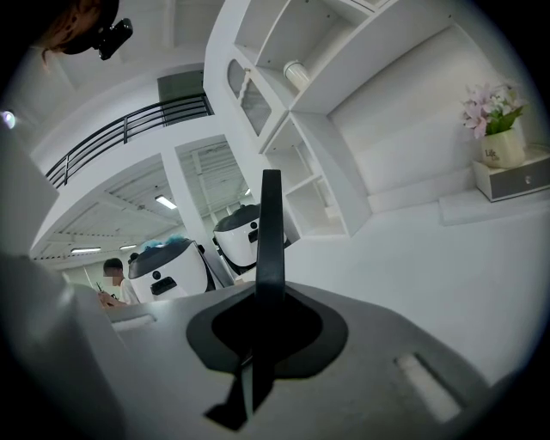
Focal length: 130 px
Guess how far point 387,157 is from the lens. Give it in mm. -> ~381 mm
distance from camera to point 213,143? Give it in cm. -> ~184.0 cm
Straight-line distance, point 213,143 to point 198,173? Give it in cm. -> ~111.3 cm
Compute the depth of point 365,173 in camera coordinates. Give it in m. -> ~0.485 m
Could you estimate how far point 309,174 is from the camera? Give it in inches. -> ~28.8 in
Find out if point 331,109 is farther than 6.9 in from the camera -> yes
